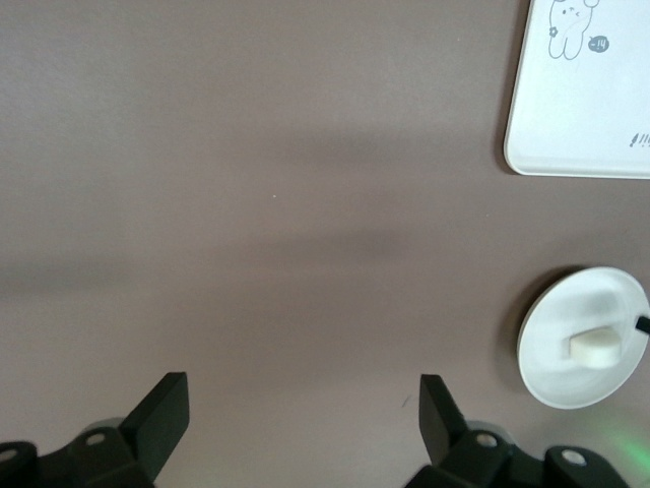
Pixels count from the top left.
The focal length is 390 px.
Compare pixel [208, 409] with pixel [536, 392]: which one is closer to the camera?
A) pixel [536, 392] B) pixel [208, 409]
B
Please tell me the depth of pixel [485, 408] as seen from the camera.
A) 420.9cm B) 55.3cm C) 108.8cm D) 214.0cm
B
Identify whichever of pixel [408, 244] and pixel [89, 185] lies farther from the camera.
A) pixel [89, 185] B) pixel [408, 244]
B
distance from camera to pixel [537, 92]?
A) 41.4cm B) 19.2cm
A
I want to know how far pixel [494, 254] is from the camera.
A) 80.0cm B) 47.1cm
B
